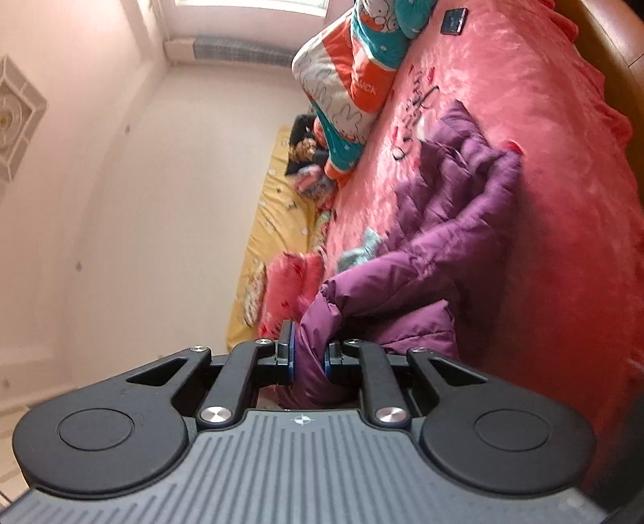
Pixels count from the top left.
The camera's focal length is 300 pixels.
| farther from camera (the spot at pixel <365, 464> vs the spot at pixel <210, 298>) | The spot at pixel <210, 298>. |
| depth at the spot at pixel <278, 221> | 2.06 m. |
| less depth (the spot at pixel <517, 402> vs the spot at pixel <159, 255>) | The spot at pixel <517, 402>. |
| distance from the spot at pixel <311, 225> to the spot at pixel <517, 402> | 2.02 m. |
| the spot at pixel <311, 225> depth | 2.04 m. |
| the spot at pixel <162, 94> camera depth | 2.09 m. |
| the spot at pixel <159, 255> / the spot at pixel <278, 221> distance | 0.89 m. |
